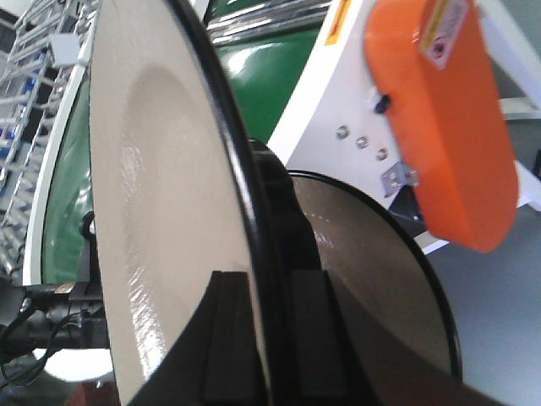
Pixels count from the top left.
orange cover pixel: (439,118)
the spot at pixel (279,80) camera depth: 31 inches.
